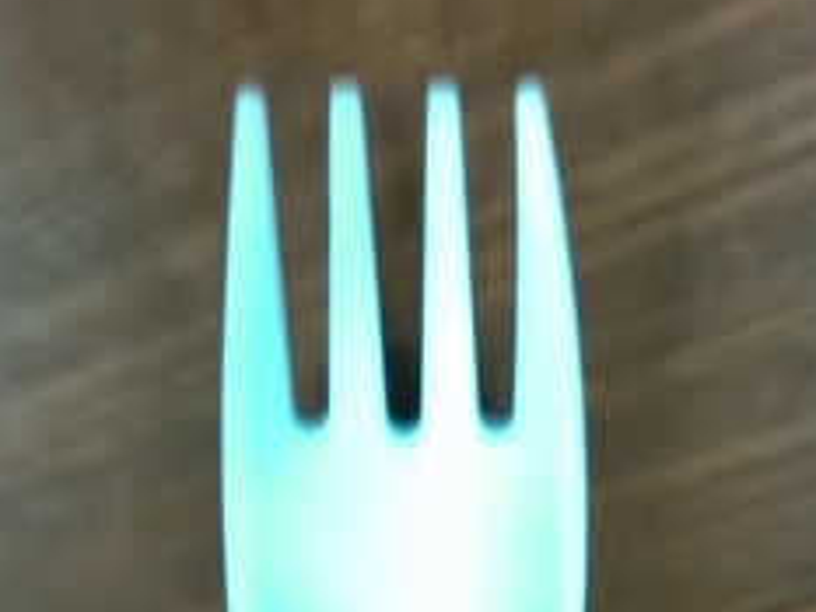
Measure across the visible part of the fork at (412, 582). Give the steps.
Real size ≈ 2.7 cm
Edge pixels: (227, 586), (581, 580)
Size in the image = √((581 − 227)² + (586 − 580)²) = 354 px
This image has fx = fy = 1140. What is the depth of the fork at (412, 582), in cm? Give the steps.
Depth = focal length × real size / size in the image = 1140 × 2.7 / 354 = 8.7 cm
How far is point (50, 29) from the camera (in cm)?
7.7
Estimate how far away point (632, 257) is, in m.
0.083
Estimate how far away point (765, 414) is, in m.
0.088
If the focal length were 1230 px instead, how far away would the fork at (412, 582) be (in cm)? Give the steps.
Depth = focal length × real size / size in the image = 1230 × 2.7 / 354 = 9.4 cm
